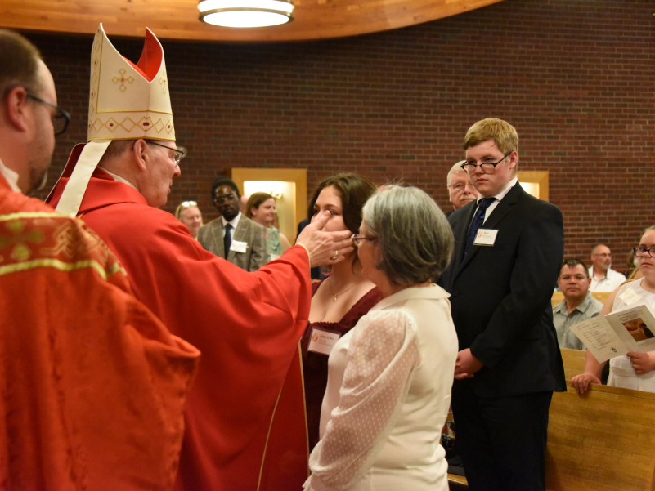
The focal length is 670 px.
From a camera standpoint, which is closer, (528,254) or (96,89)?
(96,89)

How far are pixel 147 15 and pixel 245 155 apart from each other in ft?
6.46

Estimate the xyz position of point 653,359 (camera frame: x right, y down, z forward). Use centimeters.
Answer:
(142, 50, 294)

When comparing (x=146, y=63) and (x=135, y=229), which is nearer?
(x=135, y=229)

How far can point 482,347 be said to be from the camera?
7.83 ft

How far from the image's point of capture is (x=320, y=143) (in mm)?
8453

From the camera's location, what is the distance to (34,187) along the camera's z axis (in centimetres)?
121

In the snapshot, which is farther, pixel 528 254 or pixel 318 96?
pixel 318 96

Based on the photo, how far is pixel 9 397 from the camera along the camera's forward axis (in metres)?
1.05

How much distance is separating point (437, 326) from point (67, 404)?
0.84 m

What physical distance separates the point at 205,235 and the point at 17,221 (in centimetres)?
466

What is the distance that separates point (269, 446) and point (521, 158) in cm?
790

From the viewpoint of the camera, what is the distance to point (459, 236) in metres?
2.73

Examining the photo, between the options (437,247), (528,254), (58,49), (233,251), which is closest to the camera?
(437,247)

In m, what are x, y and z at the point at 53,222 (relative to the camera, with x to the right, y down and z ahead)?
(-0.44, -0.04, 1.07)

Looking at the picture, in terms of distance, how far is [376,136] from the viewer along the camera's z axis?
28.4ft

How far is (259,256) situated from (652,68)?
6995 mm

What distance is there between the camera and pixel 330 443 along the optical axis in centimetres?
154

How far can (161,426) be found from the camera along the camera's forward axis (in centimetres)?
116

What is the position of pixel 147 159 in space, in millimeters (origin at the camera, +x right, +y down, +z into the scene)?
(-529, -252, 1967)

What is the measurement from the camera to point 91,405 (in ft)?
3.64

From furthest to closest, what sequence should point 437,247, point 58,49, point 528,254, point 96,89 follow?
point 58,49
point 528,254
point 96,89
point 437,247

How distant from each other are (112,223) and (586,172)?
878cm
